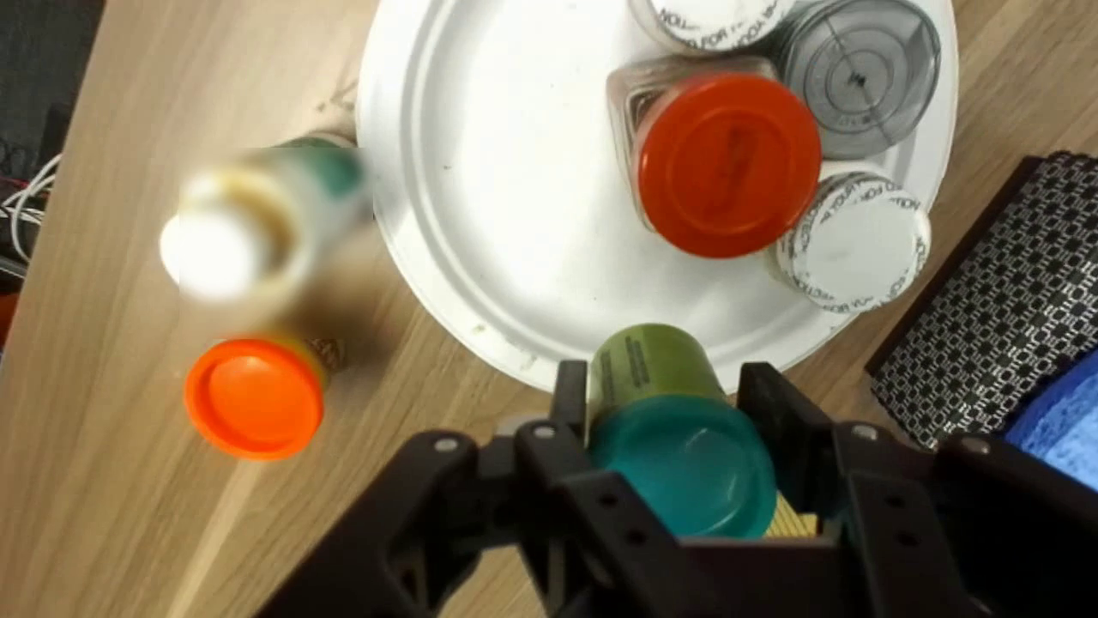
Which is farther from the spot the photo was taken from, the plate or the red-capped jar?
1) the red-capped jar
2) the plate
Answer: 2) the plate
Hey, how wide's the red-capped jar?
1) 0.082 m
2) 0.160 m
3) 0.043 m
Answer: 3) 0.043 m
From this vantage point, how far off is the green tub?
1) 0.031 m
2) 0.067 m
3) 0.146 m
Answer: 3) 0.146 m
